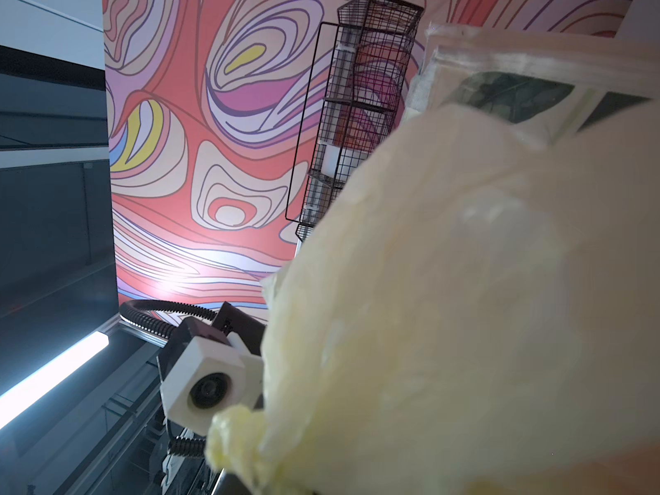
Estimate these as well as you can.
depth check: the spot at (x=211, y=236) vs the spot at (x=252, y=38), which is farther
the spot at (x=211, y=236)
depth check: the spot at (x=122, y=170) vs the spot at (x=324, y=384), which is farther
the spot at (x=122, y=170)
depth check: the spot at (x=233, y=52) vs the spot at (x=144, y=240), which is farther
the spot at (x=144, y=240)
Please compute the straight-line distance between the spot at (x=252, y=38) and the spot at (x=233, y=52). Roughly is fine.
approximately 5 centimeters
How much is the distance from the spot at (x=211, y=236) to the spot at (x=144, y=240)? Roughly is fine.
approximately 22 centimeters
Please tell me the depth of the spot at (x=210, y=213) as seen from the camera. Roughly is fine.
approximately 68 centimeters
